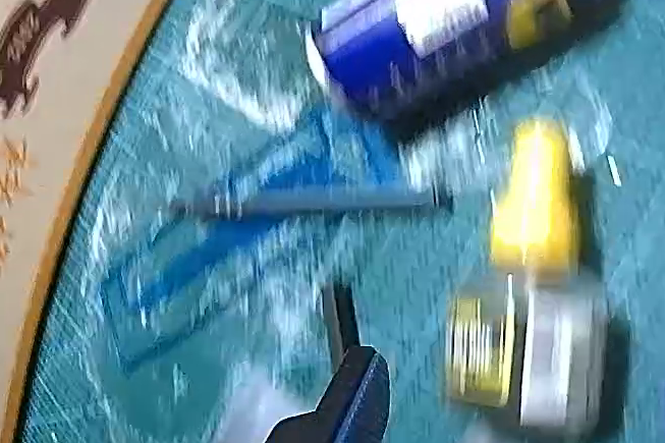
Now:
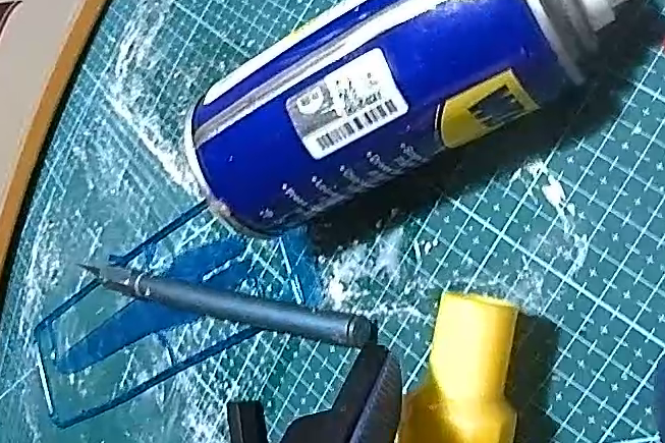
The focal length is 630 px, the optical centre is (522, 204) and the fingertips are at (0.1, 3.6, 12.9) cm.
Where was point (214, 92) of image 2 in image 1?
[329, 14]
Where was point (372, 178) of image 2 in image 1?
[455, 71]
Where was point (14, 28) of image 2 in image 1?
[93, 10]
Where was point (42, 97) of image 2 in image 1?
[112, 76]
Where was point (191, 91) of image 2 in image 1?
[266, 52]
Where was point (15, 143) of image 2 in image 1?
[86, 117]
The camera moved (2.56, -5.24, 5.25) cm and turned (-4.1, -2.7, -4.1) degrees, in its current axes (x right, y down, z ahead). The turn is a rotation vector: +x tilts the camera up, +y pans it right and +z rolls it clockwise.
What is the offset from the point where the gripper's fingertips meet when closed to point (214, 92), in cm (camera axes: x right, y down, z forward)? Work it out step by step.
Match in image 1: (329, 14)
Lens distortion: too large to triangulate
Estimated depth ≈ 14.3 cm
Right of the camera ≈ -7.7 cm
Down from the camera ≈ -2.8 cm
Offset = (right, down, depth) − fingertips = (-7.7, -2.8, 14.3) − (0.1, 3.6, 12.9) = (-7.8, -6.4, 1.4) cm
Between the fingers? no
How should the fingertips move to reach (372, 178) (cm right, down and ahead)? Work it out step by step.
Match in image 1: (455, 71)
Lens distortion: small
With the camera's turn undone = (455, 71) rotated by (4.1, 2.7, 4.1) degrees = (495, 20)
Parallax in y = 20 − 178 = -158 px
Pixels from centre = 20 − 204 = -184 px
Depth = (focal length × move down − pixels from centre × move ahead) ÷ parallax = (630 × (-5.24) − (-184) × 5.25) ÷ (-158) = (-3301.2 − (-966)) ÷ (-158) = -2335.2 ÷ (-158) = 14.8 cm
Right of the camera = (x − centre x) × depth ÷ focal length = (372 − 522) × 14.8 ÷ 630 = -3.5 cm
Down from the camera = (y − centre y) × depth ÷ focal length = (178 − 204) × 14.8 ÷ 630 = -0.6 cm
Offset = (right, down, depth) − fingertips = (-3.5, -0.6, 14.8) − (0.1, 3.6, 12.9) = (-3.6, -4.2, 1.9) cm
Between the fingers? no
